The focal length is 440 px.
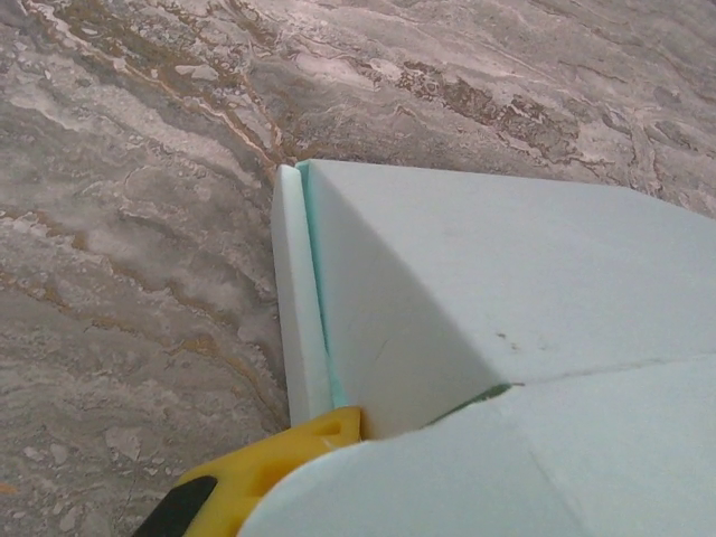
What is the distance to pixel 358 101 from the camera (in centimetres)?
20.9

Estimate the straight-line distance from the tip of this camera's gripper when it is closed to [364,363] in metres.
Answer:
0.02

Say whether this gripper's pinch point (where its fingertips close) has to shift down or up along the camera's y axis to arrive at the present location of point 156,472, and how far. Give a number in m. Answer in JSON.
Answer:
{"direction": "down", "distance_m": 0.023}

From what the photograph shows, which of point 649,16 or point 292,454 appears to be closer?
point 292,454

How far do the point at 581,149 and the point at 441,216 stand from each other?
0.19m

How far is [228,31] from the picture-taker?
0.643 feet

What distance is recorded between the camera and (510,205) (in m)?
0.14

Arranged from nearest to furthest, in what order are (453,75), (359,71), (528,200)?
(528,200)
(359,71)
(453,75)

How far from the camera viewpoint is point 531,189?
0.16 metres

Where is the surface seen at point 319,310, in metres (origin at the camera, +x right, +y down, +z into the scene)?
(-0.013, 0.012, 0.126)

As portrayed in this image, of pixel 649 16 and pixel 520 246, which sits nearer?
pixel 520 246

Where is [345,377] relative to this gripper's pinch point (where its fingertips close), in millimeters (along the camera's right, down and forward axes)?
(-6, -8, 16)

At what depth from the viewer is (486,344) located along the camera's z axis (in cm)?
7.0

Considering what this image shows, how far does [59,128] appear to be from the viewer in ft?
0.50

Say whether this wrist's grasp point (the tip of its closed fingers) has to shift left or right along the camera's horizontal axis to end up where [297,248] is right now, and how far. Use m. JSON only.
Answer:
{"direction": "left", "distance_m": 0.021}

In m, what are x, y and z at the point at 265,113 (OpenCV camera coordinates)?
(-0.042, -0.066, 0.186)

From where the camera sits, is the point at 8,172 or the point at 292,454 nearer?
the point at 292,454

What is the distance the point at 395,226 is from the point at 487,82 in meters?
0.19

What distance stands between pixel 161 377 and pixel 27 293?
46 mm

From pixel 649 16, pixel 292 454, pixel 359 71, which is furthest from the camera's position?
pixel 649 16

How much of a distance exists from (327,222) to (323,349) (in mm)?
36

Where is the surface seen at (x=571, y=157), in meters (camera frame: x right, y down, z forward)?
(0.121, -0.065, 0.254)

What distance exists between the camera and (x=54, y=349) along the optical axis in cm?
12.6

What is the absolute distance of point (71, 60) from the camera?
0.533 ft

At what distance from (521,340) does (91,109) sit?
0.549 feet

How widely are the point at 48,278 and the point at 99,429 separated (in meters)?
0.05

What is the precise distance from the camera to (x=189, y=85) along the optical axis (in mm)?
177
